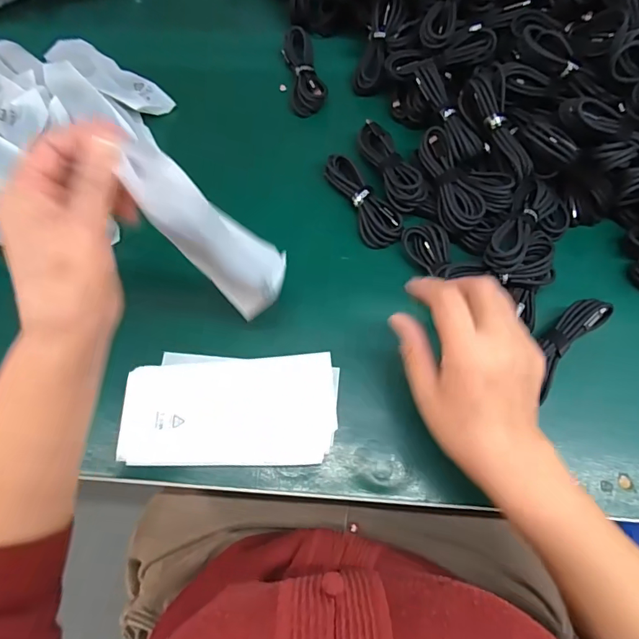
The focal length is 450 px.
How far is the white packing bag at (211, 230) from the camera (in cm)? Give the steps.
Edges: (122, 145), (276, 298)
Physical span ≈ 14.5 cm
Apparent span = √((276 - 122)² + (298 - 145)²) = 217 px
Depth = focal length × physical span / apparent span = 450 × 14.5 / 217 = 30.1 cm
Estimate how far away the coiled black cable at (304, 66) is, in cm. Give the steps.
Edges: (294, 25), (310, 116)
Physical span ≈ 10.4 cm
Apparent span = √((310 - 294)² + (116 - 25)²) = 92 px
Depth = focal length × physical span / apparent span = 450 × 10.4 / 92 = 50.9 cm
